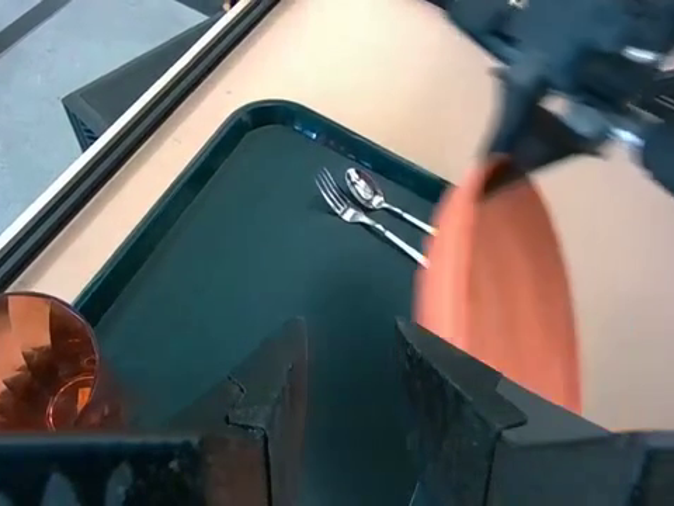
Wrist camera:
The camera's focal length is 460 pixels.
[request] Estimate the distance from the camera to the tray @ (240, 259). Give it in centimetres. Format: JSON
[reply] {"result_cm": 47.7}
[request] Tell me the sideways distance I'd have to cover to line up with the tray @ (240, 259). Give it in centimetres. Format: JSON Count right as positive.
[reply] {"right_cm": -8.3}
[request] Quick one: lateral offset from the jaws to the spoon @ (365, 190), in centimetres? Format: JSON Positive means right.
[reply] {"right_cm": 5.2}
[request] Are my fingertips within 52 cm of the fork @ (343, 208)? Format: JSON
[reply] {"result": true}
